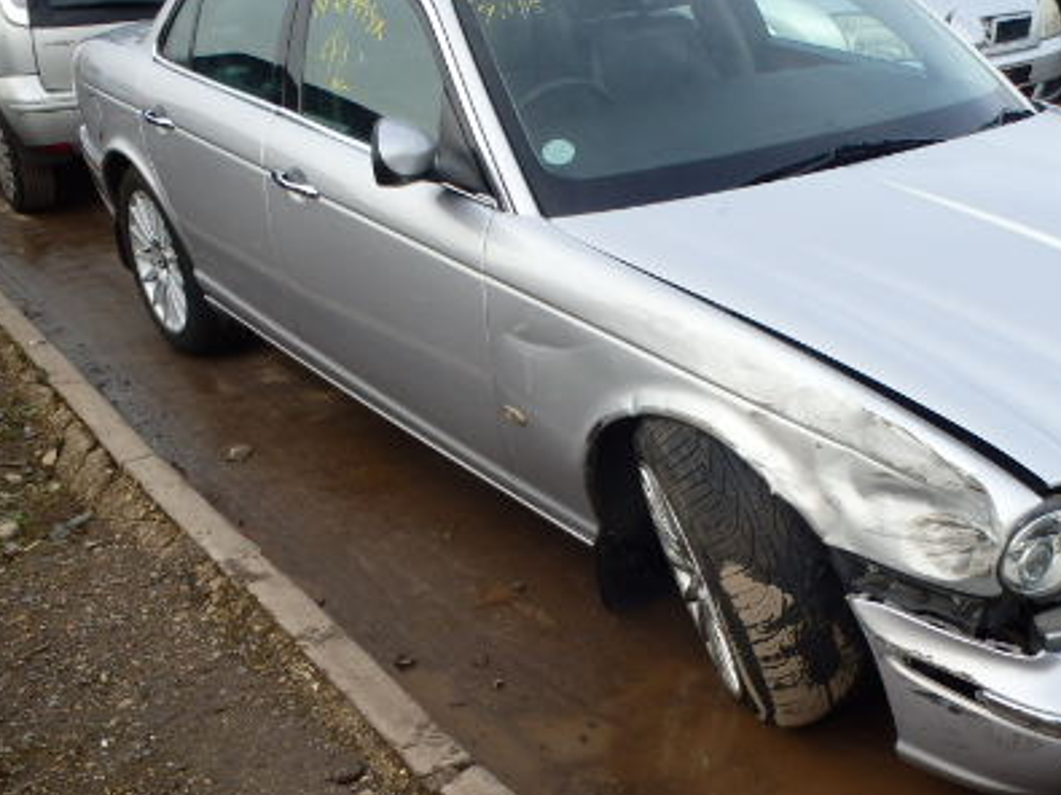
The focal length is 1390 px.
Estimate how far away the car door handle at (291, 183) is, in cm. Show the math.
Opposite edges: (269, 175), (320, 193)
Real size ~ 13.3 cm
Size in the image = sqrt((320 - 269)**2 + (193 - 175)**2) = 54 px
Distance = focal length * real size / size in the image = 1390 * 13.3 / 54 = 342.4 cm
